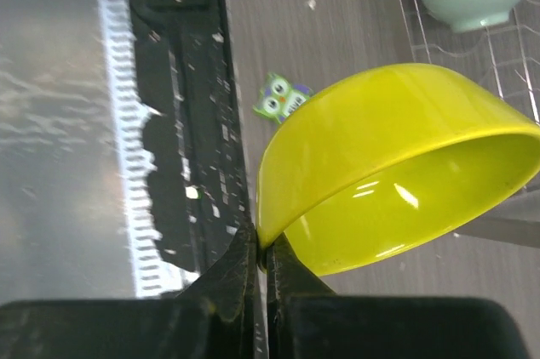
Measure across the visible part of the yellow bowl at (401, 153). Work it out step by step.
Physical span: about 8.5 cm
Edge pixels: (257, 220), (506, 104)
Span in the image = sqrt((506 - 257)^2 + (220 - 104)^2) = 275 px
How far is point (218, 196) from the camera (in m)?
0.418
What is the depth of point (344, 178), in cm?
10.1
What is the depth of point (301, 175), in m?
0.112
